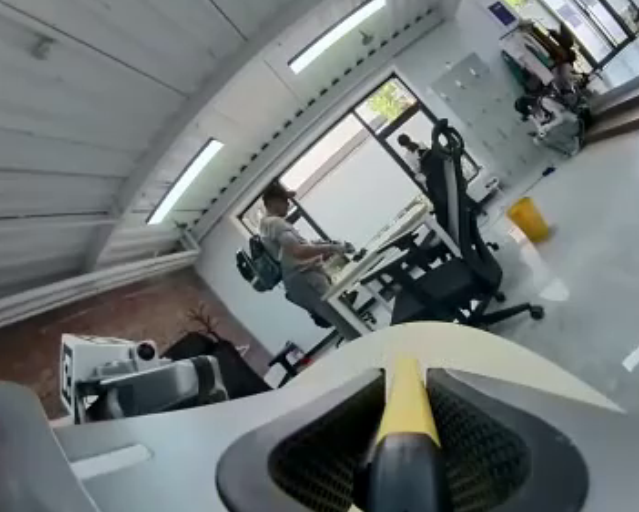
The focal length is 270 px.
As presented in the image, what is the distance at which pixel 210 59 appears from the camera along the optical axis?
2035 mm

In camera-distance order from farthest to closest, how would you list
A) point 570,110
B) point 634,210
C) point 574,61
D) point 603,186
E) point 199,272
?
point 199,272
point 574,61
point 570,110
point 603,186
point 634,210

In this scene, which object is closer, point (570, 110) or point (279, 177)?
point (570, 110)

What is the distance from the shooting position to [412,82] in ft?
11.29

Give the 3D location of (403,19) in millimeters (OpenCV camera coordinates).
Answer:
(948, -3319, 2926)

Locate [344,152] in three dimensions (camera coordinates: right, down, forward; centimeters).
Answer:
(34.4, -160.4, 409.3)

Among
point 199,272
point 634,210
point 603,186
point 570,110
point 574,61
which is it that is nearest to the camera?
point 634,210

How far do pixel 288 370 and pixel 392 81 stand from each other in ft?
13.68

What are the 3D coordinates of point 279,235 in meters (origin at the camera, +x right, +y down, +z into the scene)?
(-0.299, -0.146, 2.093)

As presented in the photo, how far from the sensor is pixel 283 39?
2.06 meters

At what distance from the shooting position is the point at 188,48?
181.5 cm

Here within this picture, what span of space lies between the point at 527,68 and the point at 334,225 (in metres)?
3.77

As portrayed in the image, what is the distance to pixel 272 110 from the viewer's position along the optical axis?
3.33m

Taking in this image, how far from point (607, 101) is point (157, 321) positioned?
19.289ft

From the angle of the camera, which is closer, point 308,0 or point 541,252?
point 541,252

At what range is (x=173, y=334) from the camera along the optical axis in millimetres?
3613

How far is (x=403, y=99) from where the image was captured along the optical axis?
369.7cm

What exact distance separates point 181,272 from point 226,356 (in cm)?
333.7

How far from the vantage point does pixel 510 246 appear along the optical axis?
1.77m

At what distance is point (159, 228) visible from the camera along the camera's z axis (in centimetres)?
384.8

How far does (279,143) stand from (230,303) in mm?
2667

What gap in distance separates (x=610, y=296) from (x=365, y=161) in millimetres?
3757
